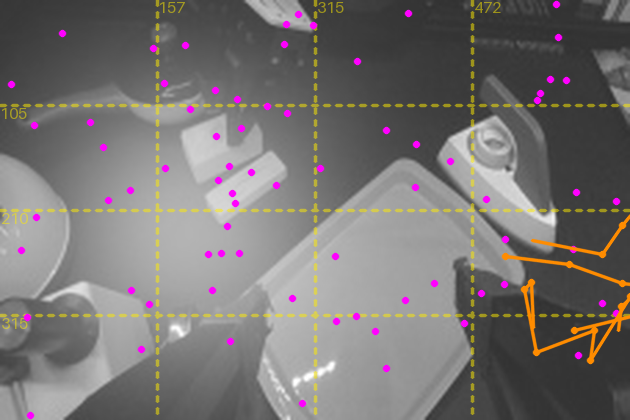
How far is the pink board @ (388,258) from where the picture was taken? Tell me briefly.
The pink board @ (388,258) lies at roughly 39.0cm from the camera.
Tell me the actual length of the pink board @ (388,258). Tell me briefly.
A ruler laid along the pink board @ (388,258) would read about 22.2cm.
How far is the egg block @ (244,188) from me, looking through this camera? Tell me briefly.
Along the camera's viewing axis, the egg block @ (244,188) is 41.5cm out.
